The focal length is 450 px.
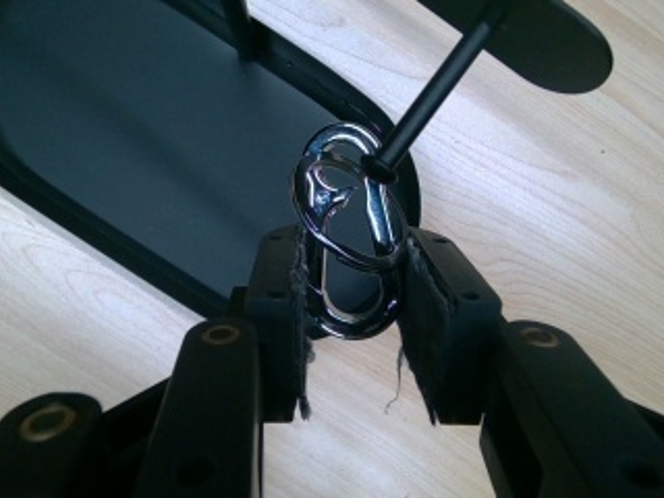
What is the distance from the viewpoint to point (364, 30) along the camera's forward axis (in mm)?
282

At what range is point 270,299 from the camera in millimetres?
77

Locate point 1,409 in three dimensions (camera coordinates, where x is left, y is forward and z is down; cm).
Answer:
(20.9, 27.5, 10.2)

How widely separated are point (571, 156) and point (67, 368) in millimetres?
347

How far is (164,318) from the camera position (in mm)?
277

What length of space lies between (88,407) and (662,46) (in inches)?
14.78

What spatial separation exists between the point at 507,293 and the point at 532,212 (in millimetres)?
54

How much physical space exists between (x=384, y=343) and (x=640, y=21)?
264mm

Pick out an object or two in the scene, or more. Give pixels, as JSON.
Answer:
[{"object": "thin black peg", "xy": [434, 88]}, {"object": "shiny metal carabiner clip", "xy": [347, 243]}]

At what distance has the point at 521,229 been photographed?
0.291 m

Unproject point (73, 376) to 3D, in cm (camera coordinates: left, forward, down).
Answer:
(16.2, 27.4, 8.0)

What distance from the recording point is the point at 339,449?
287 millimetres

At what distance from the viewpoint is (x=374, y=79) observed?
0.932 feet

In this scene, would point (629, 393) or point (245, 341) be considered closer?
point (245, 341)

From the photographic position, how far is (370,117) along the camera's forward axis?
27.4 cm

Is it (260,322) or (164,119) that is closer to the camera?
(260,322)

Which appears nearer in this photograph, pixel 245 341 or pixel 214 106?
pixel 245 341

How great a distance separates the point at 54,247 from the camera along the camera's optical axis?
0.888ft
